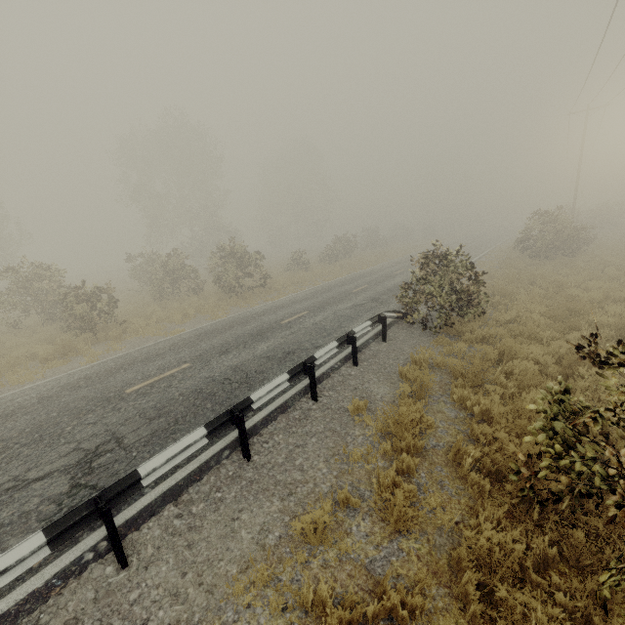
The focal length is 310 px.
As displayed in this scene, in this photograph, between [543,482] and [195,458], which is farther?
[195,458]

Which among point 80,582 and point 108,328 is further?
point 108,328

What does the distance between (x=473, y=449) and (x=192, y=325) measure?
12.5 meters

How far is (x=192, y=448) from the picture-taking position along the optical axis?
4.71 metres

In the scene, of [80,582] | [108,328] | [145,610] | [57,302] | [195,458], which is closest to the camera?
[145,610]

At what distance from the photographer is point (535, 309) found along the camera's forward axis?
10672 millimetres

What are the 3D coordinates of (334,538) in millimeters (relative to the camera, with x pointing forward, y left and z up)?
(3818, -268, -2762)

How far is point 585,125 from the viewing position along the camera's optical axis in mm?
29266

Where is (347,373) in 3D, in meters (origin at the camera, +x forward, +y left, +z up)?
(8.03, -0.89, -1.57)

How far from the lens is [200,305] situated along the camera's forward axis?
18594 mm

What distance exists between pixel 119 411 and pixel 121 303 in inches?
685

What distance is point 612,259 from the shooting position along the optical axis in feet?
58.7

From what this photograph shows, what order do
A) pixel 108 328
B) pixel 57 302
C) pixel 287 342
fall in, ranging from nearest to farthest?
1. pixel 287 342
2. pixel 108 328
3. pixel 57 302

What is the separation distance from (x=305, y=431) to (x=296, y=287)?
50.3 ft

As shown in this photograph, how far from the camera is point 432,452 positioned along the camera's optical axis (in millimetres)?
5070

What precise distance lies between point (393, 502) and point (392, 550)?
0.48 meters

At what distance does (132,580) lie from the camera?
3.57m

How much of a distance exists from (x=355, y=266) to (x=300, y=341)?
65.8 feet

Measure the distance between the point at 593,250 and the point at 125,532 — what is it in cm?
3090

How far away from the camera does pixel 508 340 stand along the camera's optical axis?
7.81 meters

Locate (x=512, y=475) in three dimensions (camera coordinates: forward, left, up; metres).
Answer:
(3.75, -2.40, -1.95)
